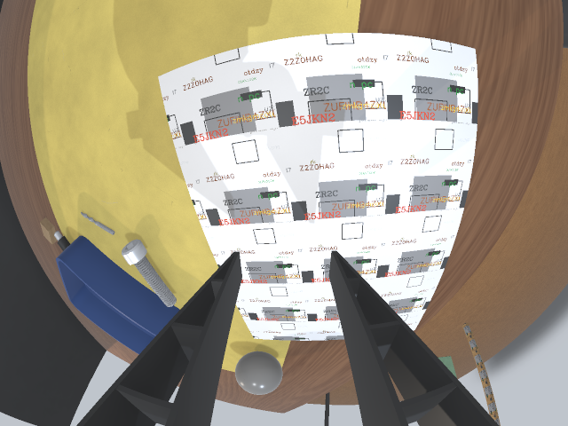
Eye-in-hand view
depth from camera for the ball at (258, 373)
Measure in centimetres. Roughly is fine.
23 cm
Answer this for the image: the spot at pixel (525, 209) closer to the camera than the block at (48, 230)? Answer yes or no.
no
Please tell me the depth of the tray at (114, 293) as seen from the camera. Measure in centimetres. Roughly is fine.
20 cm
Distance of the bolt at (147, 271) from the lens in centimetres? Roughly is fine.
19 cm
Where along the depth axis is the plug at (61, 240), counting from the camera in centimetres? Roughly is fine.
21 cm
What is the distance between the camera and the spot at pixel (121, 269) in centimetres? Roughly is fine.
22 cm
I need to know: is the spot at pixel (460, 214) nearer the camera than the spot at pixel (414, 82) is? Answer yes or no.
no
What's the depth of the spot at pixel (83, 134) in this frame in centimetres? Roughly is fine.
13 cm
